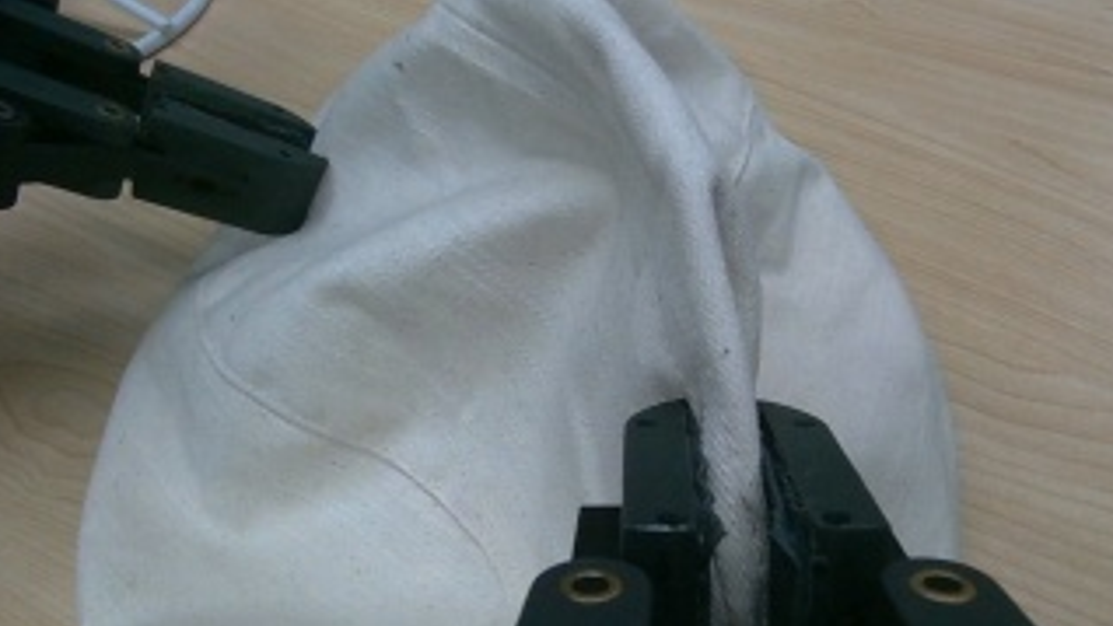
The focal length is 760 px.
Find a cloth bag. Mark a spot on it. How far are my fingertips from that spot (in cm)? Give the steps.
Where the fingertips would meet: at (713, 459), depth ≈ 11.2 cm
Cloth bag: at (575, 257), depth ≈ 16.8 cm
Ahead = object depth - fingertip depth = 16.8 - 11.2 = 5.6 cm
Right of the fingertips ≈ -2.6 cm
Down from the fingertips ≈ -4.1 cm
Straight-line distance = sqrt(ahead^2 + right^2 + down^2) = sqrt(5.6^2 + (-2.6)^2 + (-4.1)^2) = 7.4 cm
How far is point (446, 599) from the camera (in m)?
0.164
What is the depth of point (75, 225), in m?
0.242
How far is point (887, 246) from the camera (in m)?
0.235
